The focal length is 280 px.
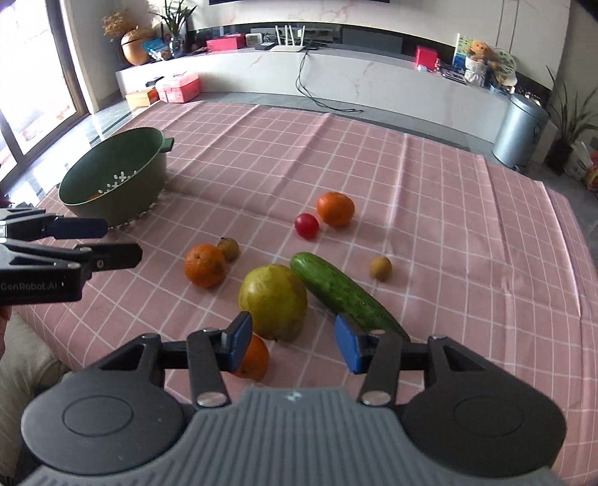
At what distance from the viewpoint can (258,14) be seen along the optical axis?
1402mm

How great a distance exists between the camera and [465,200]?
0.391 metres

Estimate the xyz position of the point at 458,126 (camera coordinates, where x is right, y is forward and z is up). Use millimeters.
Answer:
(977, 1362, 757)

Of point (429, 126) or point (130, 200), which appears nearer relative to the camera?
point (130, 200)

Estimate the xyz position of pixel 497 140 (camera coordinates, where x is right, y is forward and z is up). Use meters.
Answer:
(1.148, 1.200, 0.637)

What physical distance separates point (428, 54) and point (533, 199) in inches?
54.17

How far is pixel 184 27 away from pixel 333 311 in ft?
7.763

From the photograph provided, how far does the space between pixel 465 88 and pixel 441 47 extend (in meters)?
0.365

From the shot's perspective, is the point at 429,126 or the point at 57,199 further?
the point at 429,126

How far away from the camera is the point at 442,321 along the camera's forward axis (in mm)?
270

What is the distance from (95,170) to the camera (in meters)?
0.397

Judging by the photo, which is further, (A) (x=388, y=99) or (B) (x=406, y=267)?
(A) (x=388, y=99)

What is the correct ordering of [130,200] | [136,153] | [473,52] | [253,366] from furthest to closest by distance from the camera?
[473,52] → [136,153] → [130,200] → [253,366]

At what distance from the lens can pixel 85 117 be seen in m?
1.895

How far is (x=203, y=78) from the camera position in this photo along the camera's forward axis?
1.678 m

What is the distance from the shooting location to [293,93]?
1607mm

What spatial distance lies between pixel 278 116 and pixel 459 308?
1.686 feet

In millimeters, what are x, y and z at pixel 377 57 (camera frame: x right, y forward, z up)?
(493, 1349, 1176)

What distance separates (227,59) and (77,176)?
64.69 inches

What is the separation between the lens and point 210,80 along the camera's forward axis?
167.8 cm

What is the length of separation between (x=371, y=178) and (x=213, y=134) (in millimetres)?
330

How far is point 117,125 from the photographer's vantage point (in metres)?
1.607

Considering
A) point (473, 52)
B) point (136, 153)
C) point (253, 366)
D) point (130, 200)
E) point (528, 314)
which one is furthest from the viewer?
point (473, 52)
